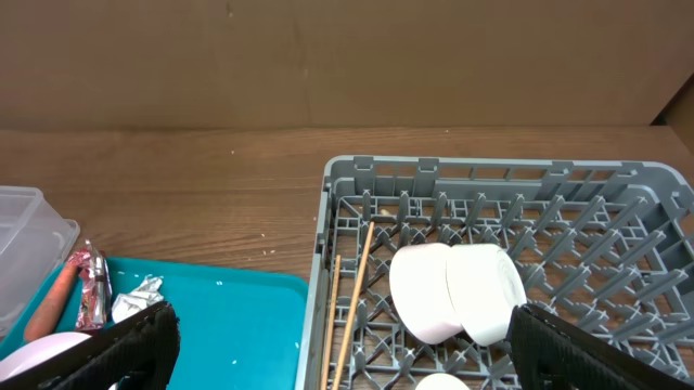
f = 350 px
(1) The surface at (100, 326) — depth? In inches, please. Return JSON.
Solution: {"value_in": 18}
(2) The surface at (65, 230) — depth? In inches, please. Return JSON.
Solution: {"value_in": 22}
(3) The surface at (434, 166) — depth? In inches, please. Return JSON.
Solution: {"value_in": 21}
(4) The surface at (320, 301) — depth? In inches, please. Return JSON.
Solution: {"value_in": 17}
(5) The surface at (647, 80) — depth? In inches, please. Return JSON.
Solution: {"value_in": 24}
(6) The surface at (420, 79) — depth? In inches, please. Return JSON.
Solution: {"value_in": 25}
